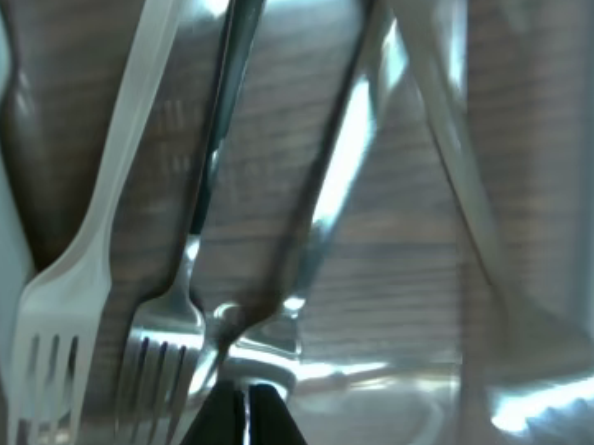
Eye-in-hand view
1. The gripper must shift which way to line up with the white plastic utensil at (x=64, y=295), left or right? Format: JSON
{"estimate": "left"}
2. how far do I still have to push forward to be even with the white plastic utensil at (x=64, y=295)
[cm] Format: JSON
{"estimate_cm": 7.8}
